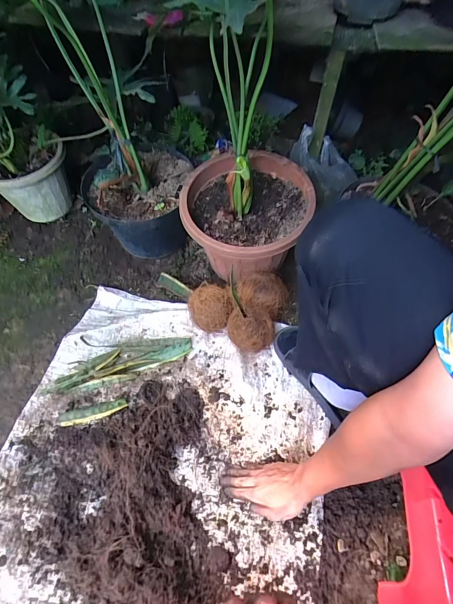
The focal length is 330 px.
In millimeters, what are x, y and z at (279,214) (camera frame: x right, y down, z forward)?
(119, -195, 736)

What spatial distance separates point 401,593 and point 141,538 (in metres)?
0.408

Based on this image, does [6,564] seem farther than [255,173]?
No

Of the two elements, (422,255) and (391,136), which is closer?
(422,255)

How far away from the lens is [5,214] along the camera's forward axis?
1032mm

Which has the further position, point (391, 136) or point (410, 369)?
point (391, 136)

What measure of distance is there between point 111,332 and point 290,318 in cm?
43.4

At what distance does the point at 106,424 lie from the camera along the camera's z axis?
26.21 inches

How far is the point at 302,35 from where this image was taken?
741mm

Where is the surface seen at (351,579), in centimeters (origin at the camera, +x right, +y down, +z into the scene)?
(21.0, 46.8, 55.4)

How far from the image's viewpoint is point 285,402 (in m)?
0.690

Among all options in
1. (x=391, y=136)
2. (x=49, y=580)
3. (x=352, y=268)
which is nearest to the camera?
(x=352, y=268)

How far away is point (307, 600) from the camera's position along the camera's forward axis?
53.9cm

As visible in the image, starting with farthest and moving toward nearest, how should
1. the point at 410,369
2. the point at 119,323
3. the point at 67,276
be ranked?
the point at 67,276 > the point at 119,323 > the point at 410,369

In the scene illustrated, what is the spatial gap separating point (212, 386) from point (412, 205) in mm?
624

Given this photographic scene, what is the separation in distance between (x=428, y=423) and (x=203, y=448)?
458 millimetres

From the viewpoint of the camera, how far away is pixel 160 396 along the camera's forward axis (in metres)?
0.705

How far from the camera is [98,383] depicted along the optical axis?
2.347 ft

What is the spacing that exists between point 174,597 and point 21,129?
1.130 m

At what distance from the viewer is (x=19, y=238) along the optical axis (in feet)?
3.211

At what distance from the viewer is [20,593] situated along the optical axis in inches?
21.47

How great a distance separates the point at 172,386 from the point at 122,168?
0.508m

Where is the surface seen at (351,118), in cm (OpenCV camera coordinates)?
(43.6, -64.0, 114.7)
